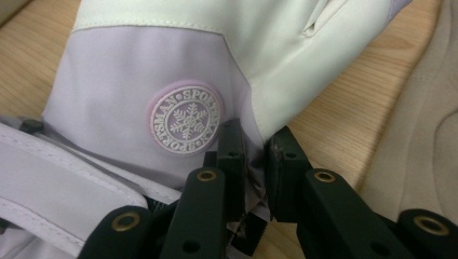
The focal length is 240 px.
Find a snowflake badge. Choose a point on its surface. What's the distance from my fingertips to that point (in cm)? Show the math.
Where the fingertips would meet: at (247, 147), depth ≈ 11.2 cm
Snowflake badge: at (185, 117), depth ≈ 8.3 cm
Ahead = object depth - fingertip depth = 8.3 - 11.2 = -2.9 cm
Right of the fingertips ≈ -2.4 cm
Down from the fingertips ≈ -1.3 cm
Total distance = sqrt(ahead^2 + right^2 + down^2) = sqrt((-2.9)^2 + (-2.4)^2 + (-1.3)^2) = 4.0 cm
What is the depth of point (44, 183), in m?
0.075
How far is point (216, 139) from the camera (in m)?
0.093
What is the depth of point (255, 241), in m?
0.096
